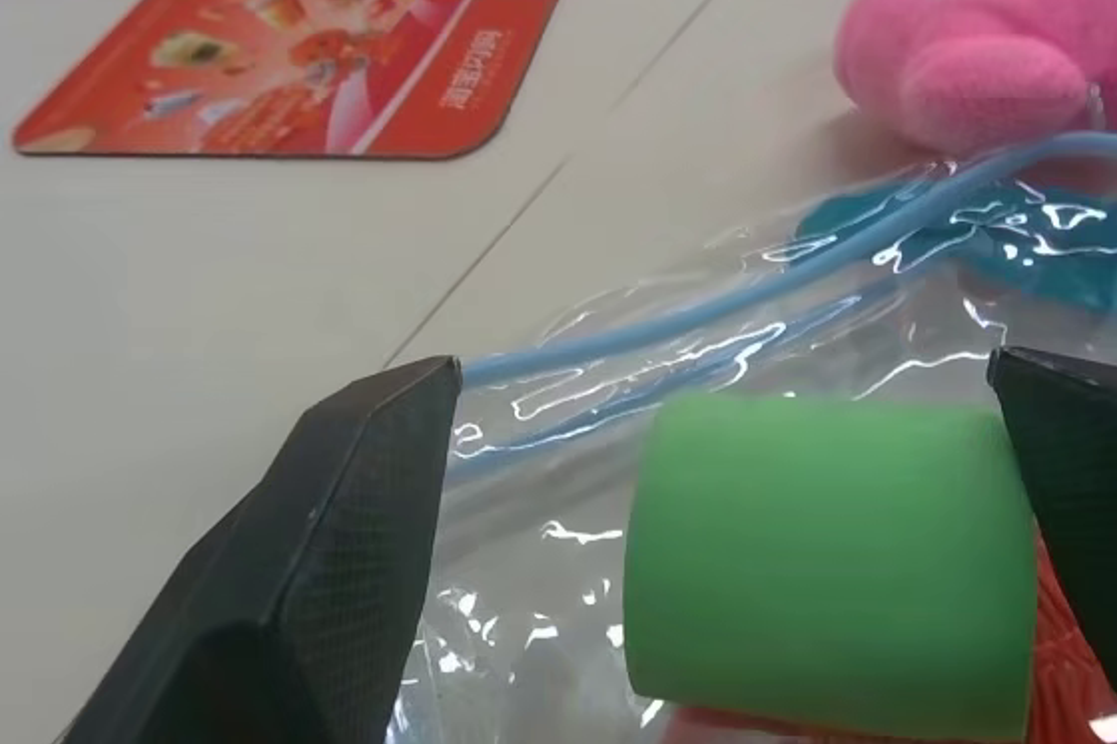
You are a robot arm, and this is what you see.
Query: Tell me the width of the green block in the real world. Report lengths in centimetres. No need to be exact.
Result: It's about 5 centimetres across.
